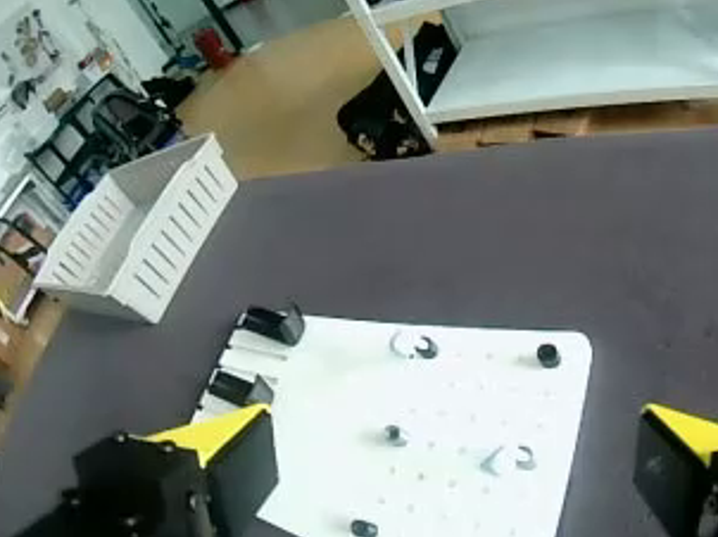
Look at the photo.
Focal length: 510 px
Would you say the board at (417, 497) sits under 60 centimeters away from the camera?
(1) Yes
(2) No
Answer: 1
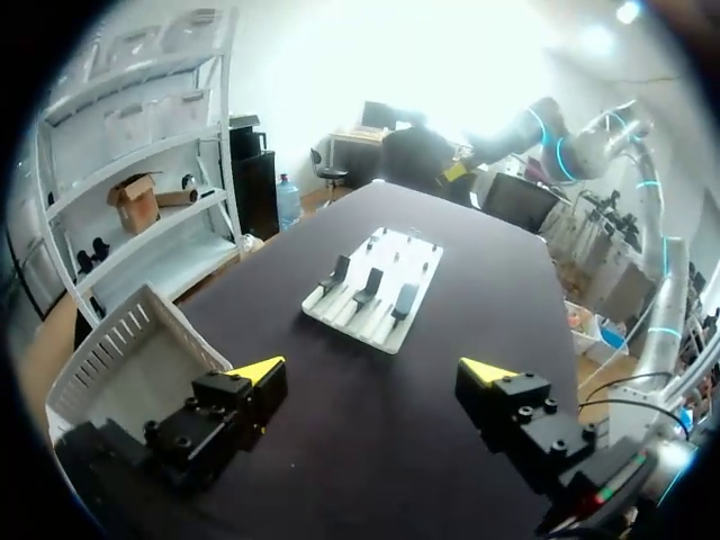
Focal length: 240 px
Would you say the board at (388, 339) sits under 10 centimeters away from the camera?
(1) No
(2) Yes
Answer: 1
